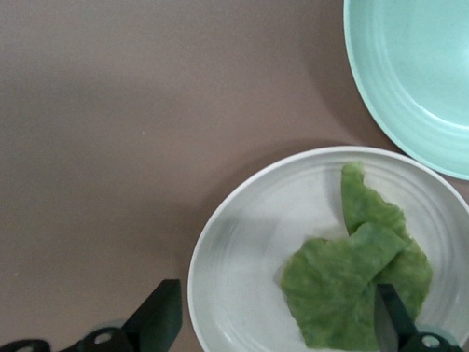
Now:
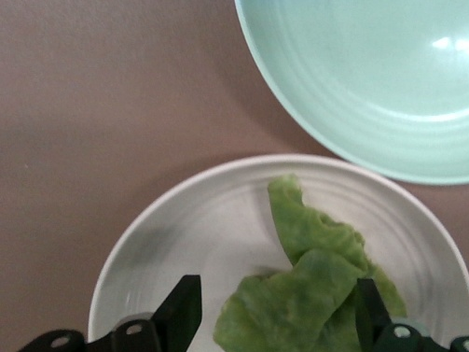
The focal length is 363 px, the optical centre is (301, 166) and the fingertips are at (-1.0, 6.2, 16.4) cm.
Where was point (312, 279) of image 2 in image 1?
[365, 245]
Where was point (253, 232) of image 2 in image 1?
[320, 203]
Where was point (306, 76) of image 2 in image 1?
[381, 84]
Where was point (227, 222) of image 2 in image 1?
[300, 193]
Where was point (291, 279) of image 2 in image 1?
[349, 244]
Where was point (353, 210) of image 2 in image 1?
[401, 194]
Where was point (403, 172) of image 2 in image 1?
[446, 168]
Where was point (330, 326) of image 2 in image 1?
[371, 283]
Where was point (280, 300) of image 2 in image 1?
[338, 259]
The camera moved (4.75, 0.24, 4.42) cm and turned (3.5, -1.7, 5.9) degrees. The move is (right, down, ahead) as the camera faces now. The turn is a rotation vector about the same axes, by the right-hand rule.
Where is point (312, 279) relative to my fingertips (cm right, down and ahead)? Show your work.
Match in image 1: (365, 245)
Lens distortion: small
Corrected for the turn = (365, 245) rotated by (-3.5, 1.7, -5.9) degrees = (386, 261)
Parallax in x = 386 - 312 = 74 px
Pixels from centre = 386 - 301 = 85 px
Depth = (focal length × move right - pixels from centre × move ahead) / parallax = (363 × 4.75 - 85 × 4.42) / 74 = (1724.25 - 375.7) / 74 = 1348.55 / 74 = 18.2 cm
Right of the camera = (x - centre x) × depth / focal length = (312 - 301) × 18.2 / 363 = 0.6 cm
Down from the camera = (y - centre y) × depth / focal length = (279 - 166) × 18.2 / 363 = 5.7 cm
From the fingertips = (right, down, depth) - fingertips = (0.6, 5.7, 18.2) - (-1.0, 6.2, 16.4) = (1.6, -0.5, 1.8) cm
Between the fingers? no
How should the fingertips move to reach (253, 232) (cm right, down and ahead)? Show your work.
Match in image 1: (320, 203)
Lens distortion: small
Corrected for the turn = (320, 203) rotated by (-3.5, 1.7, -5.9) degrees = (336, 223)
Parallax in x = 336 - 253 = 83 px
Pixels from centre = 336 - 301 = 35 px
Depth = (focal length × move right - pixels from centre × move ahead) / parallax = (363 × 4.75 - 35 × 4.42) / 83 = (1724.25 - 154.7) / 83 = 1569.55 / 83 = 18.9 cm
Right of the camera = (x - centre x) × depth / focal length = (253 - 301) × 18.9 / 363 = -2.5 cm
Down from the camera = (y - centre y) × depth / focal length = (232 - 166) × 18.9 / 363 = 3.4 cm
From the fingertips = (right, down, depth) - fingertips = (-2.5, 3.4, 18.9) - (-1.0, 6.2, 16.4) = (-1.5, -2.8, 2.5) cm
Between the fingers? no
